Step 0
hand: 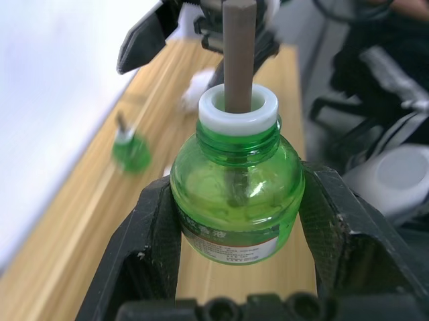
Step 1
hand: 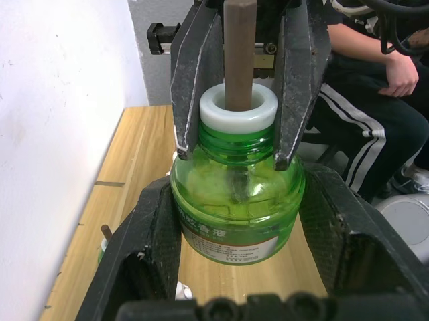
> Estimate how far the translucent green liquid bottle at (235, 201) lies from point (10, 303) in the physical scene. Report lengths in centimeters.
27.8 centimeters
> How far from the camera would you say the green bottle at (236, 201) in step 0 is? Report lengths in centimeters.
7.1 centimeters
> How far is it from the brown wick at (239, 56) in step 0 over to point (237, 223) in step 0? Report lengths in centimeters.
4.2 centimeters
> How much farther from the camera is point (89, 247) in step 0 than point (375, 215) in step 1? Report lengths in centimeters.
17.7 centimeters
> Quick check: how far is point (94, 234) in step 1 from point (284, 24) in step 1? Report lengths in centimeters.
29.6 centimeters
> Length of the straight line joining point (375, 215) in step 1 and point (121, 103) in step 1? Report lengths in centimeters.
55.5 centimeters
